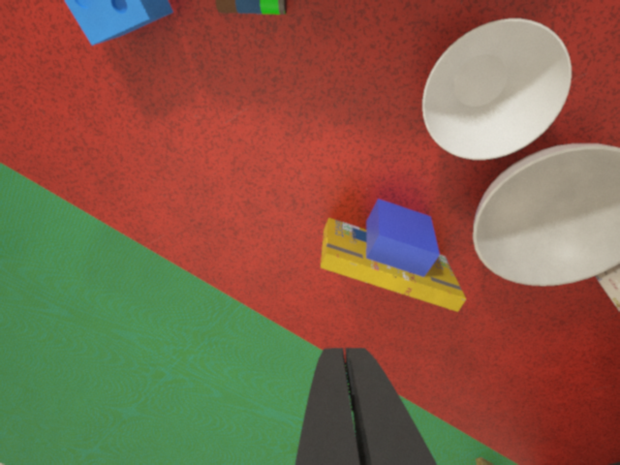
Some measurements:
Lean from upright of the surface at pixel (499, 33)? Roughly 34°
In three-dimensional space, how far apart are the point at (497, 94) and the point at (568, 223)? Roughly 7.4 in
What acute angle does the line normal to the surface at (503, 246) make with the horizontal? Roughly 37°
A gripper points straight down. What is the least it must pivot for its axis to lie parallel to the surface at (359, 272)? Roughly 80°
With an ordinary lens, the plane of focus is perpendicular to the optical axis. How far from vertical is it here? Roughly 53°
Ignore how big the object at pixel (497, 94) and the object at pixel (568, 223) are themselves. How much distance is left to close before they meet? Roughly 0.6 in
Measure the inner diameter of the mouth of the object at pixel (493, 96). Roughly 4.7 in
